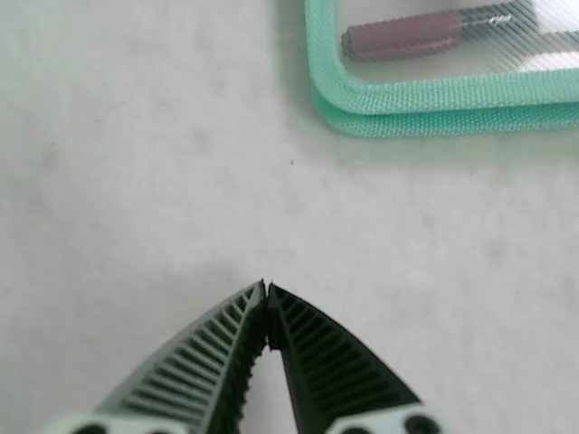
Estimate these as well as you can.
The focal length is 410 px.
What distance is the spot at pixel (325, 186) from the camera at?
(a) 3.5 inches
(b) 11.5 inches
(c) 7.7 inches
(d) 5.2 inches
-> (c) 7.7 inches
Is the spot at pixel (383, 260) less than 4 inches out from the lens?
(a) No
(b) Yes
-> (a) No
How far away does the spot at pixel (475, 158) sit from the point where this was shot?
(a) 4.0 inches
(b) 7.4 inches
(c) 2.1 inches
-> (b) 7.4 inches
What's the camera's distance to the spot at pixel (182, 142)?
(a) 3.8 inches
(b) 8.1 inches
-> (b) 8.1 inches
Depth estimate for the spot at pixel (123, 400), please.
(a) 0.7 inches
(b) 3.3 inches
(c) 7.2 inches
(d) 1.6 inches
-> (b) 3.3 inches
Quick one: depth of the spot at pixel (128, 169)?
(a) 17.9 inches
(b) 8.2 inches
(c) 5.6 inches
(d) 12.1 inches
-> (b) 8.2 inches
